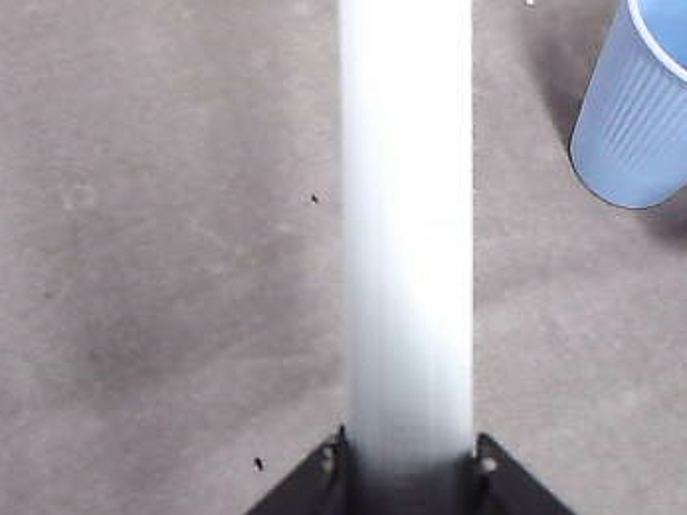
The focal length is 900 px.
From where the picture was taken, the point at x=282, y=341 is about 38 centimetres away.
The distance separating the point at x=644, y=173 and the cup brush at x=404, y=145 is roughly 30 centimetres.
By my estimate, the cup brush at x=404, y=145 is 11 centimetres from the camera.
The point at x=462, y=8 lies at a distance from the point at x=282, y=341 of about 28 centimetres.
From the viewpoint of this photo, the point at x=644, y=173 is 38 centimetres away.
Measured in 3D, the distance from the point at x=521, y=0 to the point at x=117, y=155 is 22 centimetres.
